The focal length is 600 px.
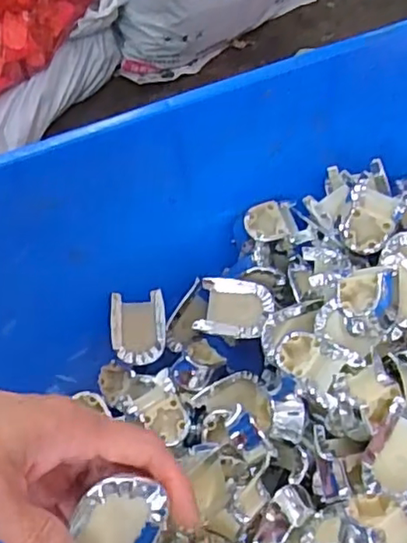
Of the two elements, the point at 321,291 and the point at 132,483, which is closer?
the point at 132,483

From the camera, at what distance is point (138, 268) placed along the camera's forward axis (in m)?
0.455

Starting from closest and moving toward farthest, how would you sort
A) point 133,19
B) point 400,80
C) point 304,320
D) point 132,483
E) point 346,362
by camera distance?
point 132,483
point 346,362
point 304,320
point 400,80
point 133,19

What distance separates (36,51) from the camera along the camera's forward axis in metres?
1.080

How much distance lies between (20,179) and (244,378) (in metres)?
0.211

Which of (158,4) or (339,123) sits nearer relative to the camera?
(339,123)

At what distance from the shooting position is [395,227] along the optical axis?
40.9cm

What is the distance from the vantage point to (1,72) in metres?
1.039

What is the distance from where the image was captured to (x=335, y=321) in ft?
1.316

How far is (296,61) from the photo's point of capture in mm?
415

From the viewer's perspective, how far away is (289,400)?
0.388 metres

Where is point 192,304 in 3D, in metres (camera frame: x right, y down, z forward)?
(-0.008, 0.025, 0.465)

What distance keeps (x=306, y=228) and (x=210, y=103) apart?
4.90 inches

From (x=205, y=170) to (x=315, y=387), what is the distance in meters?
0.171

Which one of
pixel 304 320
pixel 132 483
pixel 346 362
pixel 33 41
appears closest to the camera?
pixel 132 483

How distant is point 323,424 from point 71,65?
0.984 metres

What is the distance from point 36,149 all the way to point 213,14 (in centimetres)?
94.0

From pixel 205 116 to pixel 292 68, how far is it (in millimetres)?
72

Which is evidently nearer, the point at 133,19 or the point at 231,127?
the point at 231,127

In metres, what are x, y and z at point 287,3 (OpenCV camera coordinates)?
(0.192, -0.612, 1.366)

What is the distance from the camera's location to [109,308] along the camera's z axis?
45.6cm

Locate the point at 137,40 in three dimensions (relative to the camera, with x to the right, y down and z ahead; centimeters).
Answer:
(-13.5, -46.9, 121.4)

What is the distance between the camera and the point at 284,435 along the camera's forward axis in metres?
0.388
